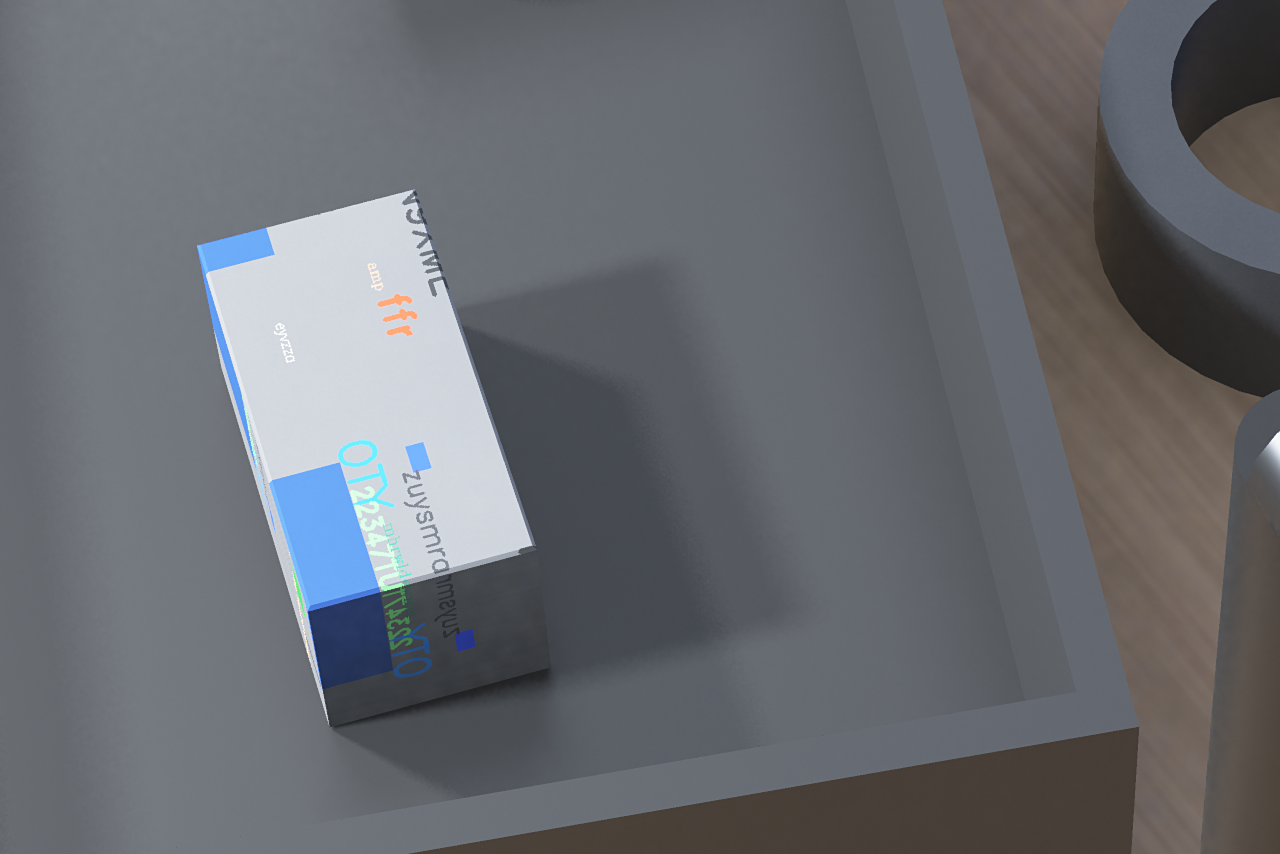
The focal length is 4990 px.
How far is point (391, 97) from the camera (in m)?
1.206
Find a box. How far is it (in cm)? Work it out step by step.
Position in the image: (376, 458)
Edge pixels: (306, 217), (449, 694)
Span in pixels = sqrt((449 - 306)**2 + (694 - 217)**2) = 498 px
True span ~ 11.3 cm
Distance from the camera = focal length * true span / span in pixels = 4990 * 11.3 / 498 = 113.2 cm
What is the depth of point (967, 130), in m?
1.100
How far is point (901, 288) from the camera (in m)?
1.166
